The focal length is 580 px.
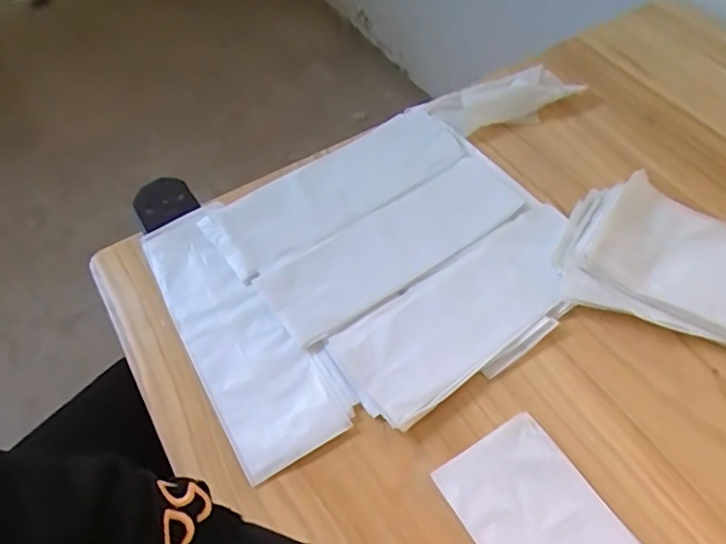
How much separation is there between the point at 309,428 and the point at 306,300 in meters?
0.12

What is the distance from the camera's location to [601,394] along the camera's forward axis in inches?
17.73

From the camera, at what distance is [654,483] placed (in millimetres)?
412

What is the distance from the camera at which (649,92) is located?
2.128 ft

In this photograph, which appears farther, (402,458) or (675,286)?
(675,286)

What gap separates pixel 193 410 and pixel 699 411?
38.5 cm

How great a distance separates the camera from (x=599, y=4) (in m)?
1.35

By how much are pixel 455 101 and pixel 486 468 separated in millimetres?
398

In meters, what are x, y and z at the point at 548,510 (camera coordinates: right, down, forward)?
(0.126, 0.162, 0.397)

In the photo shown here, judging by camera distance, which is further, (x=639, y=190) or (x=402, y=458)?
(x=639, y=190)

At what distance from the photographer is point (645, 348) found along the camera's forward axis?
469mm

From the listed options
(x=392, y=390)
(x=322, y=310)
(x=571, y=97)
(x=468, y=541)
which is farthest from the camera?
(x=571, y=97)

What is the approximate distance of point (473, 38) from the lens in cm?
140.2

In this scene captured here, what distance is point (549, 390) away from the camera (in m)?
0.45

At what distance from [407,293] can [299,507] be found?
0.19m

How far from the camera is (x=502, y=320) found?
18.82 inches

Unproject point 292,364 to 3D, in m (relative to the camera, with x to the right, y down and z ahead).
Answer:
(-0.057, 0.074, 0.466)

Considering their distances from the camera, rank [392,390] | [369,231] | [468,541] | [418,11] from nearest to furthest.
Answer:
[468,541] → [392,390] → [369,231] → [418,11]

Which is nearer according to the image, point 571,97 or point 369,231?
point 369,231

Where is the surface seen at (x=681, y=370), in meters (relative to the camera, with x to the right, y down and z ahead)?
(0.249, 0.077, 0.458)

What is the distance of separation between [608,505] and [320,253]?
304mm

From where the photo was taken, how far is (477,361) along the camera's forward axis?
1.505 feet

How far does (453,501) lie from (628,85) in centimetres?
50.5
